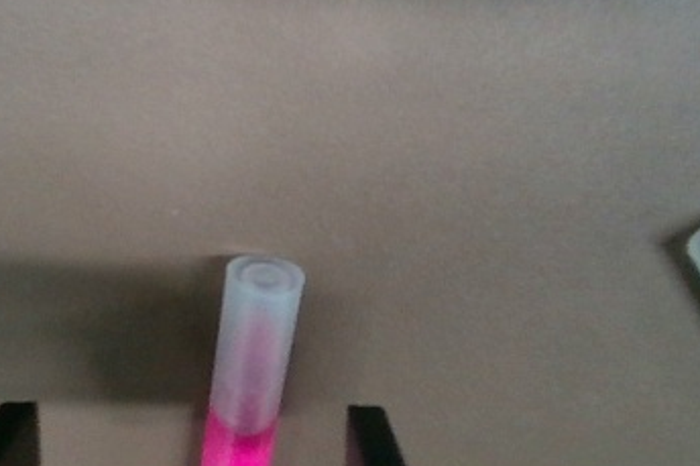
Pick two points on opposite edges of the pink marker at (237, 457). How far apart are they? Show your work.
Real size ≈ 1.5 cm
Endpoints: (201, 453), (270, 462)
Size in pixels = √((270 − 201)² + (462 − 453)²) = 70 px
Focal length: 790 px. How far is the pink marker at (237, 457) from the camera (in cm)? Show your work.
Depth = focal length × real size ÷ size in pixels = 790 × 1.5 ÷ 70 = 16.9 cm
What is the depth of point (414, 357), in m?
0.168
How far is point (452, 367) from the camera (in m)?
0.170
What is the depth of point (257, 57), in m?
0.139
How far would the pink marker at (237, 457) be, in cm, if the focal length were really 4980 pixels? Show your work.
Depth = focal length × real size ÷ size in pixels = 4980 × 1.5 ÷ 70 = 106.7 cm
